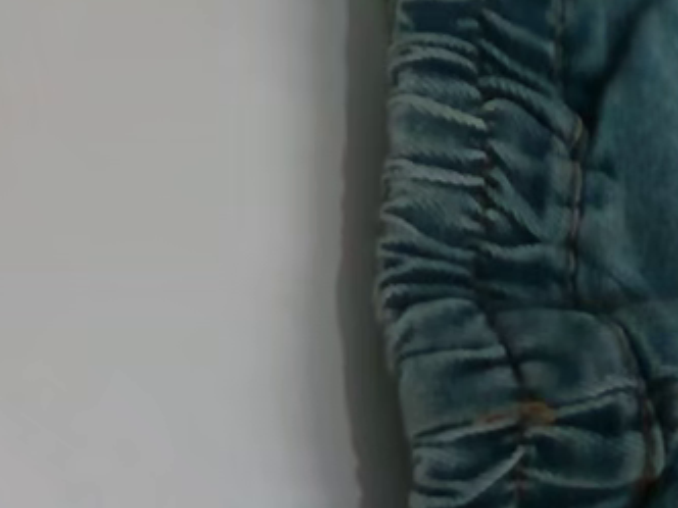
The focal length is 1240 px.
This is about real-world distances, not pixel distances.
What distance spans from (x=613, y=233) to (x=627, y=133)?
2.5 cm

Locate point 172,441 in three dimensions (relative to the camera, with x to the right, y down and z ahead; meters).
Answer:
(-0.027, 0.031, 0.202)

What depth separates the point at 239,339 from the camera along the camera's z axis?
215 millimetres

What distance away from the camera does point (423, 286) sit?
22.6 centimetres

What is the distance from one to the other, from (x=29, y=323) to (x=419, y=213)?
0.244ft

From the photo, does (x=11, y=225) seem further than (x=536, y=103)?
No

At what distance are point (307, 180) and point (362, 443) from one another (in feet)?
0.164

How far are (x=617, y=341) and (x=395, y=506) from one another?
0.164 feet

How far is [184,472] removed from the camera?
20.2 cm

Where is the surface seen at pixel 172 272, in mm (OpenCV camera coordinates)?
(-28, 3, 210)

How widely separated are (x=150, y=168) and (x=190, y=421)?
0.044 metres

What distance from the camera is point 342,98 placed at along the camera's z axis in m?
0.243

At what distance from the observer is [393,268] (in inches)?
8.94

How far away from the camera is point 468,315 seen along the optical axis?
22.1 cm

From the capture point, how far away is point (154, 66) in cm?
21.8

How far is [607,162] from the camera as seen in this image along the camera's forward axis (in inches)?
10.07

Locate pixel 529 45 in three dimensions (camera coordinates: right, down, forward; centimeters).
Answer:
(3.8, -4.1, 25.1)

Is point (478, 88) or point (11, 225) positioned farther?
point (478, 88)

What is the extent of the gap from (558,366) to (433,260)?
0.030 metres

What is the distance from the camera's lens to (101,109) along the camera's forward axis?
210 millimetres
